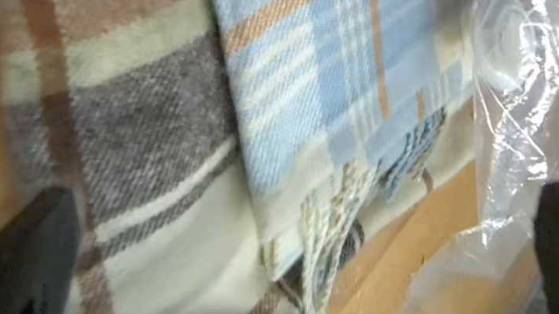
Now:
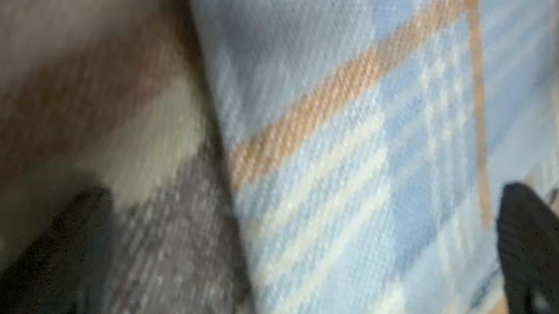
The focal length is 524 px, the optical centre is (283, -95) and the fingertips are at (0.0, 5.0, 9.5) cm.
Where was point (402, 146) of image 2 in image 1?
[324, 46]
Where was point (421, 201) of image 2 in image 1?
[338, 84]
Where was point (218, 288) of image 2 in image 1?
[216, 117]
